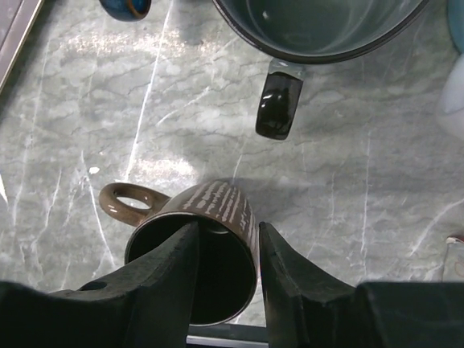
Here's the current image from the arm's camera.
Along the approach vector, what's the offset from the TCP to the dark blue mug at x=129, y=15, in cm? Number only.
7.3
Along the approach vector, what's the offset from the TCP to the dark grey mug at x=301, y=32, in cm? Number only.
11.3
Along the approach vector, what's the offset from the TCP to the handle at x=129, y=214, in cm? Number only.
1.3
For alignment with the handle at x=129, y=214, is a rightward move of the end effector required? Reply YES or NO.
NO.
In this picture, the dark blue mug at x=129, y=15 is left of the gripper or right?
left
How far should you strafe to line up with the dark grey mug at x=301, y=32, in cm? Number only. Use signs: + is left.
-4.2
